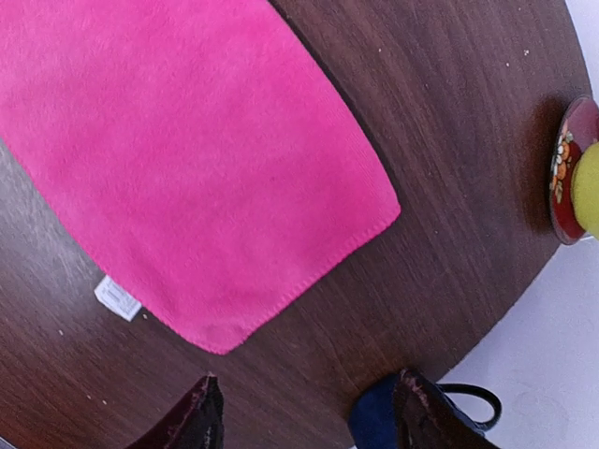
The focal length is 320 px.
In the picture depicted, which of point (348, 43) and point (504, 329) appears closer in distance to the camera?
point (348, 43)

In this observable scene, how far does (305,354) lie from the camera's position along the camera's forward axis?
203 millimetres

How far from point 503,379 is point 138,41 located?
1.384ft

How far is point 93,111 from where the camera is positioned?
12.0 centimetres

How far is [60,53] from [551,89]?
37.2cm

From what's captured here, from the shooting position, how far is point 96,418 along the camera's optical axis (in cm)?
16.8

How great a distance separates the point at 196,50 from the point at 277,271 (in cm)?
12.1

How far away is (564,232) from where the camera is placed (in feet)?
0.804

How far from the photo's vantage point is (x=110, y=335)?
157 mm

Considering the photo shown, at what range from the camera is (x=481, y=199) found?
217 mm

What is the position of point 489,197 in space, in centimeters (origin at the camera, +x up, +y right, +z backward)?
(1.9, 14.5, -22.0)

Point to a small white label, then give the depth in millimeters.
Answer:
[117,296], 144 millimeters

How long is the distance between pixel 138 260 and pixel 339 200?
0.108 meters

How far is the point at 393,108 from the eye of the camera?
17.5 cm

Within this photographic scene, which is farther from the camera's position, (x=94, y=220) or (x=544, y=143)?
(x=544, y=143)

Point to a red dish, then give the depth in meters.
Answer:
(566, 169), 0.240 meters

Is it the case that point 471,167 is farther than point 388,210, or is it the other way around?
point 471,167

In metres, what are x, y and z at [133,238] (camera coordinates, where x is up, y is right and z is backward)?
(-0.008, -0.084, -0.141)

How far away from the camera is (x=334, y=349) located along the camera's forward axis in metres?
0.210
